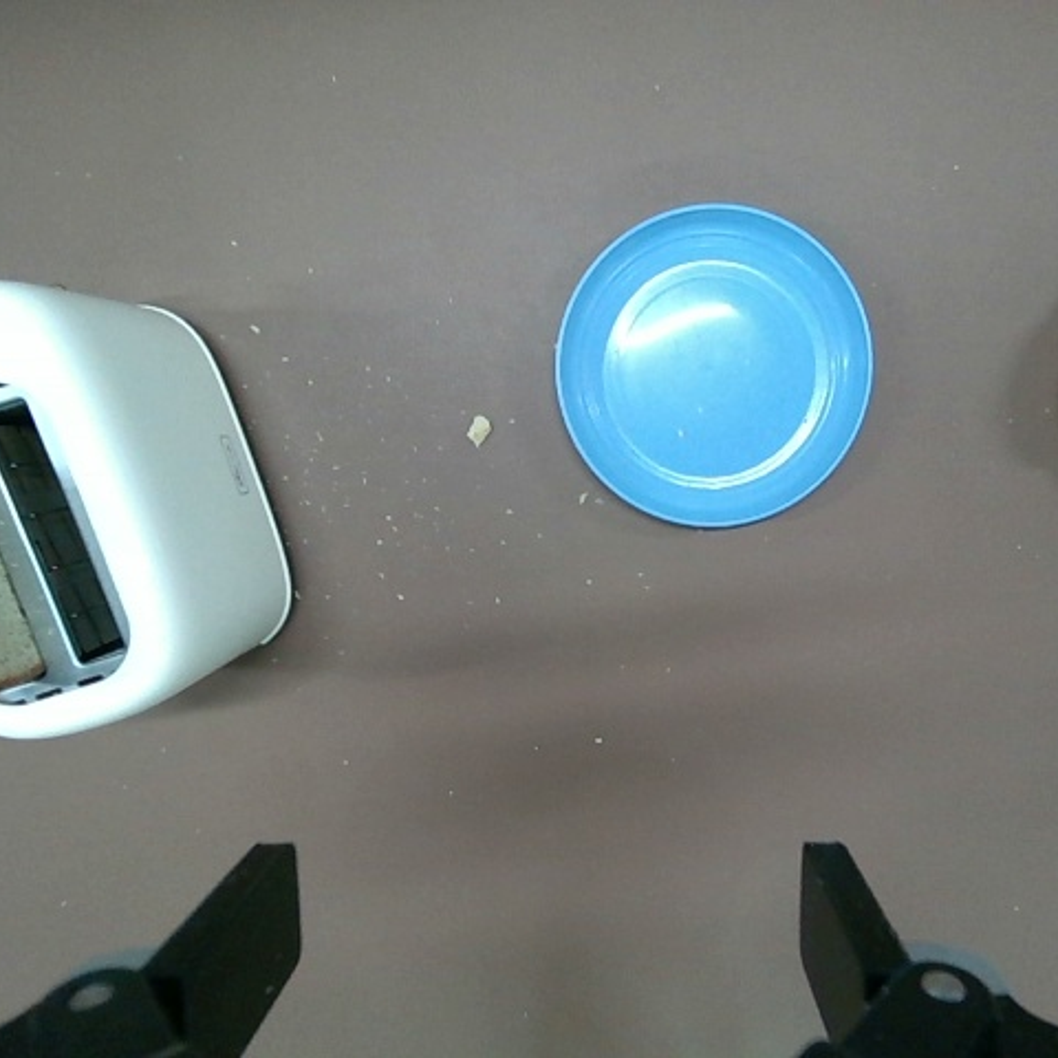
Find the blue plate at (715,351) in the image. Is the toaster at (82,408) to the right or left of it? left
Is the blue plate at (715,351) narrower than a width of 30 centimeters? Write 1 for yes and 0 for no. 1
